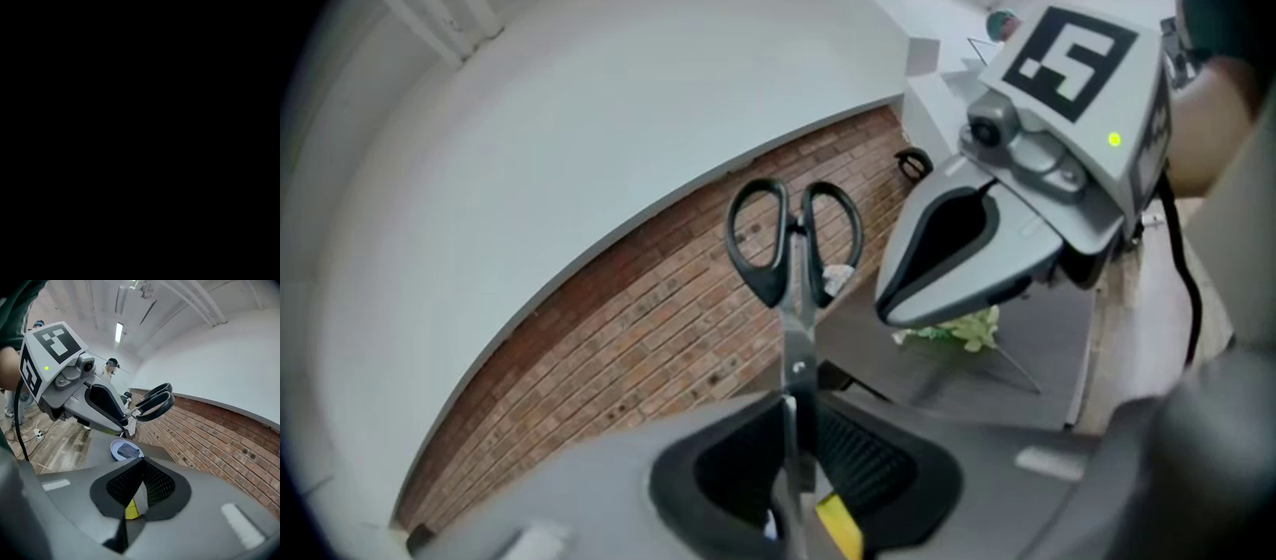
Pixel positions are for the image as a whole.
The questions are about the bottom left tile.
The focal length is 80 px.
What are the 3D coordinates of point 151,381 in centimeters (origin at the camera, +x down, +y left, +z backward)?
(-86.3, -24.8, -176.9)

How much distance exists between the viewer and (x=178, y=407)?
1027 mm

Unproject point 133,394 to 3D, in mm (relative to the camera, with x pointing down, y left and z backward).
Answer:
(-965, 244, -3073)

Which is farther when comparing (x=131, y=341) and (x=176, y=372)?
(x=131, y=341)

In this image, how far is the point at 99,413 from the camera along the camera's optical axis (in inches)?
4.79

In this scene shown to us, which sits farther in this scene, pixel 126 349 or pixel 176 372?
pixel 126 349

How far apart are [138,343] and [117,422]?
12.354 ft

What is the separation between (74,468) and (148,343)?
12.465ft

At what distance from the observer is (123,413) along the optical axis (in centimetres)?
15.7

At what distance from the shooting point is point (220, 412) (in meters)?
0.54

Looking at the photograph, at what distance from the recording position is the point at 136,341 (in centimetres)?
240.4

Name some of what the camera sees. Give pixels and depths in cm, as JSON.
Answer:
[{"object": "handles", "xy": [156, 403], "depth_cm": 10.3}]

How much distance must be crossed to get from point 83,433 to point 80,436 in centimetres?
11.9

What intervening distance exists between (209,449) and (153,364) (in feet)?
7.62

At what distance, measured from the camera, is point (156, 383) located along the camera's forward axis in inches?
59.76

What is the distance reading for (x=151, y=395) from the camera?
4.39 inches

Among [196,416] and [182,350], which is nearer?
[196,416]

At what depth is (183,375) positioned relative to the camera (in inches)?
37.05
